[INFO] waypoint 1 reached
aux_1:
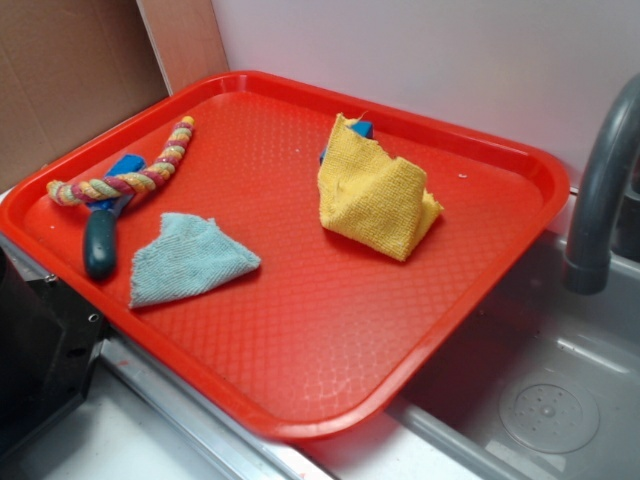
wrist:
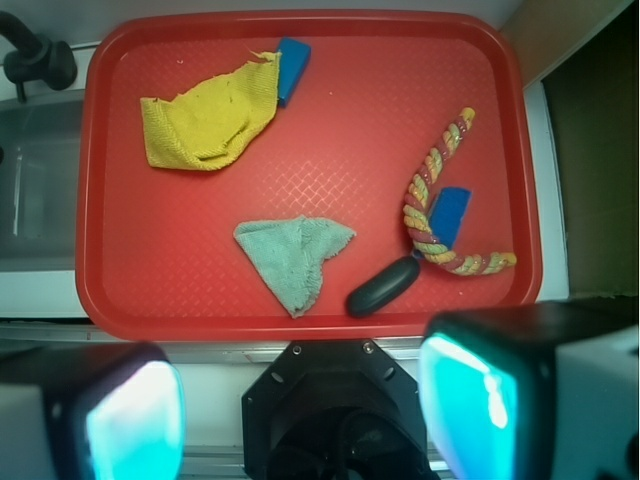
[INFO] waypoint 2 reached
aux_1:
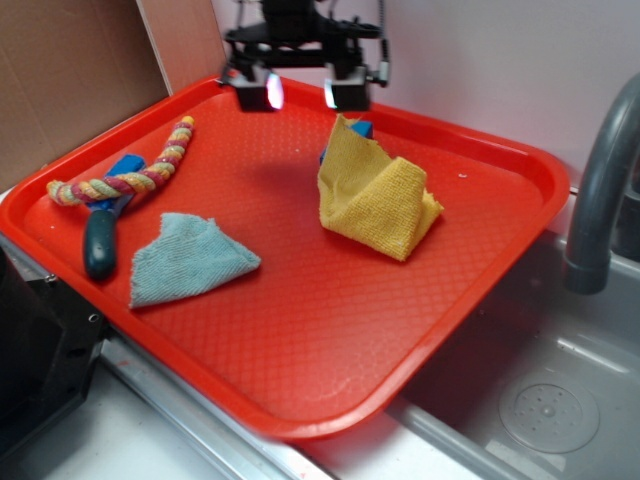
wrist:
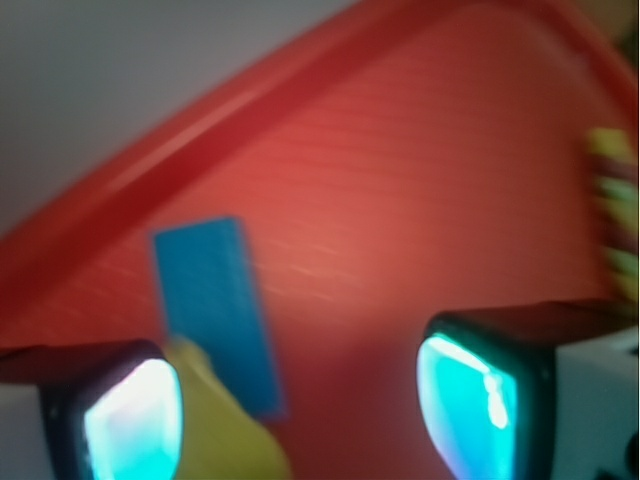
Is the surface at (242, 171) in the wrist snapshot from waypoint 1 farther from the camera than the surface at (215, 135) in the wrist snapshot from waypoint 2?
yes
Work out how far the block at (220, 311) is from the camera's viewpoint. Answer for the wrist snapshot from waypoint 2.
0.105 meters
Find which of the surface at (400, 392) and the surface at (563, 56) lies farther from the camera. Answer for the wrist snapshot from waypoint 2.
the surface at (563, 56)
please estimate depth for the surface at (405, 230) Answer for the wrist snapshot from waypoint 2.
0.118 meters
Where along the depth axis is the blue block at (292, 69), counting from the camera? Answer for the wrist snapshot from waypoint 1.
0.291 meters
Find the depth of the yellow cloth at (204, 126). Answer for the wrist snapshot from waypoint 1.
0.288 meters
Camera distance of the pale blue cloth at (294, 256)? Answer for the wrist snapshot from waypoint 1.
0.275 meters
